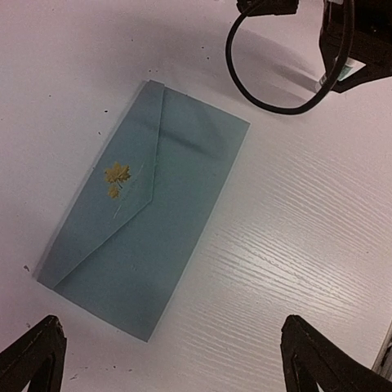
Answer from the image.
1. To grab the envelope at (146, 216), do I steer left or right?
Left.
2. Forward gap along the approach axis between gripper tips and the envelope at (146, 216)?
14.1 cm.
